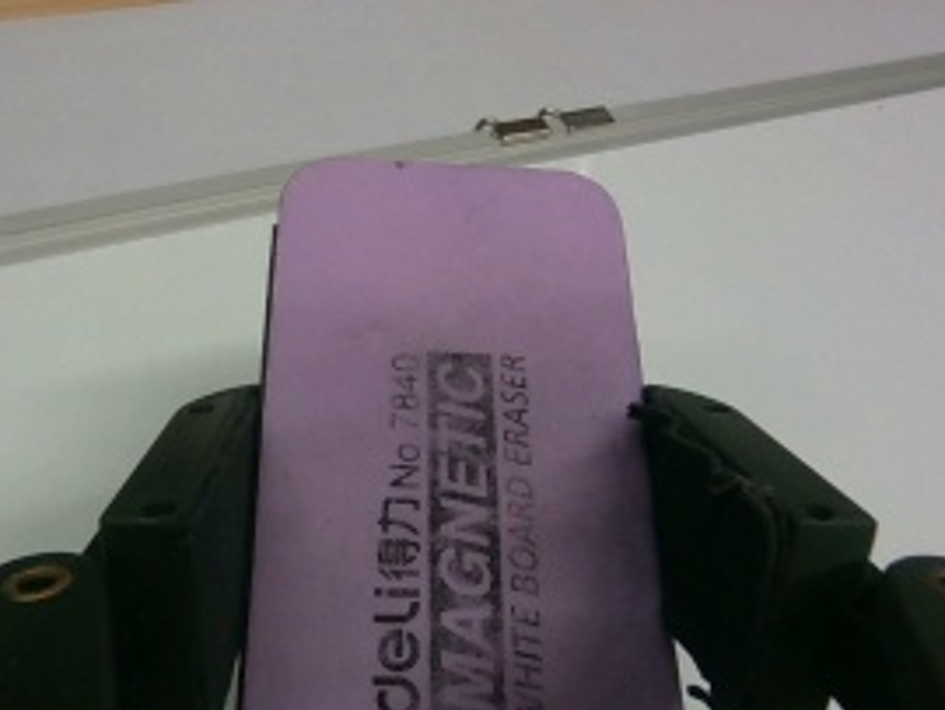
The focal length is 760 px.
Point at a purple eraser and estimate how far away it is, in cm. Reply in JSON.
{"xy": [463, 708], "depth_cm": 7.7}
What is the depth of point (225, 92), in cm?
26.1
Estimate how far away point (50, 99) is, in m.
0.251
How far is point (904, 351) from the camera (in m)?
0.226
